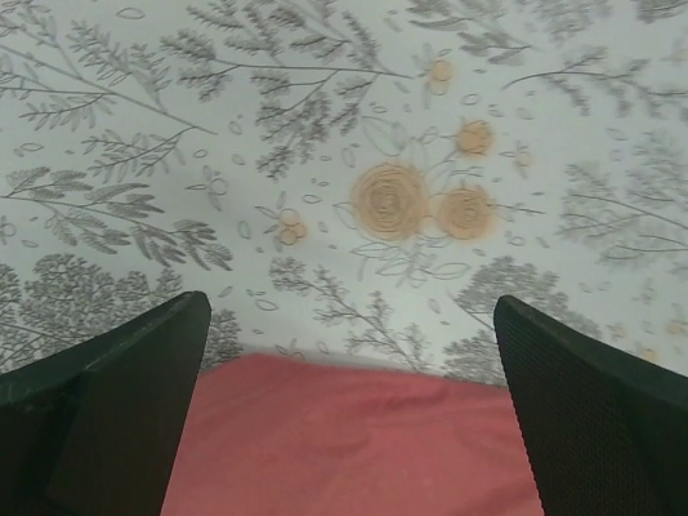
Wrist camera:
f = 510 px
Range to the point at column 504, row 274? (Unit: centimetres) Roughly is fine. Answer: 27 cm
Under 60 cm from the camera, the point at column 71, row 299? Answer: yes
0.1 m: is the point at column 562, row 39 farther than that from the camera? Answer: yes
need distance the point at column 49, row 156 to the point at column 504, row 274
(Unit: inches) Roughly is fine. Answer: 9 in
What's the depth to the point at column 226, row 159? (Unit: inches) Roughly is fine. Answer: 10 in
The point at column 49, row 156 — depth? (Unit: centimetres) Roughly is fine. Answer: 23 cm
